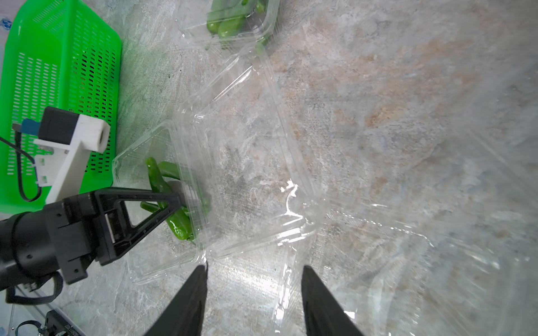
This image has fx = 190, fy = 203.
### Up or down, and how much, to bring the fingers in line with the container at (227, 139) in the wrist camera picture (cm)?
Up 0.2 cm.

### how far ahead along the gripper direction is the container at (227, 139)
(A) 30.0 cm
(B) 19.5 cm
(B) 19.5 cm

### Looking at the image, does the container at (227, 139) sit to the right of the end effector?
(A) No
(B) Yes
(A) No

